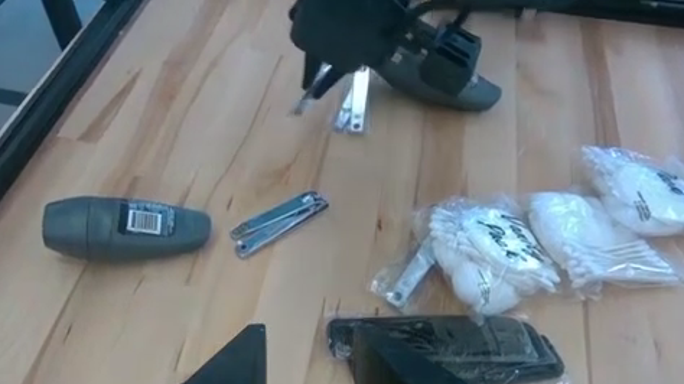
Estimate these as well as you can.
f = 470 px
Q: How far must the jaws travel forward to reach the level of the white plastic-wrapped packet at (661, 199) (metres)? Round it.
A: approx. 0.22 meters
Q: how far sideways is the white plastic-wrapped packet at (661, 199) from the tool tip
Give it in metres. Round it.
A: 0.26 meters to the right
